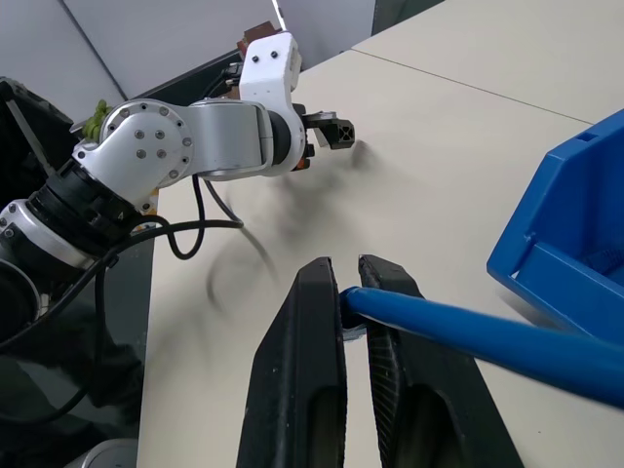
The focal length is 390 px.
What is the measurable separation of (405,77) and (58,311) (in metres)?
0.452

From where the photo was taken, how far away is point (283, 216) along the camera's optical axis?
0.363 meters

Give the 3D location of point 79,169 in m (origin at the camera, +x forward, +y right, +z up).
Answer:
(0.234, -0.139, 0.041)

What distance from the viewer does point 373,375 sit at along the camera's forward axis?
75 millimetres

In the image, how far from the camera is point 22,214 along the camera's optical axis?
0.747 feet

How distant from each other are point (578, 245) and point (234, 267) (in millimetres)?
242

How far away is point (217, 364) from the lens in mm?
260

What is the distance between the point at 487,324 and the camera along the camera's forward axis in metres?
0.051

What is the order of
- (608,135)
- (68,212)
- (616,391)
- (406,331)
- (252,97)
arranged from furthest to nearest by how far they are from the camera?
(252,97), (68,212), (608,135), (406,331), (616,391)

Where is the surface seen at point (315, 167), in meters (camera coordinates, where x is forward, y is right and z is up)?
(0.408, 0.010, 0.072)

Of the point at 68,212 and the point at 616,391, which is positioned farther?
the point at 68,212

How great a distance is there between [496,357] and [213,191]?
1.333 feet

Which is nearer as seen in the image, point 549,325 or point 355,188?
point 549,325

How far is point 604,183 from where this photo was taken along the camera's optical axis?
0.170 meters

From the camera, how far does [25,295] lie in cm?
22.8

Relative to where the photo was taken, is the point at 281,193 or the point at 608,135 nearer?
the point at 608,135

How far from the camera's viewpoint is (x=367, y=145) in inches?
15.80

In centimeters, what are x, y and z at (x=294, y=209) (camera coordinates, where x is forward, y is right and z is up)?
(36.5, -1.1, 2.5)

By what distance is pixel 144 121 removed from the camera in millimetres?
235

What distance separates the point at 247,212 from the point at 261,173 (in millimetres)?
83

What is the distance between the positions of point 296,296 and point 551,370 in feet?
0.143

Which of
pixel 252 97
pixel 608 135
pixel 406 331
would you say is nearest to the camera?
pixel 406 331

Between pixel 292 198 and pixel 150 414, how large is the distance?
0.221 metres
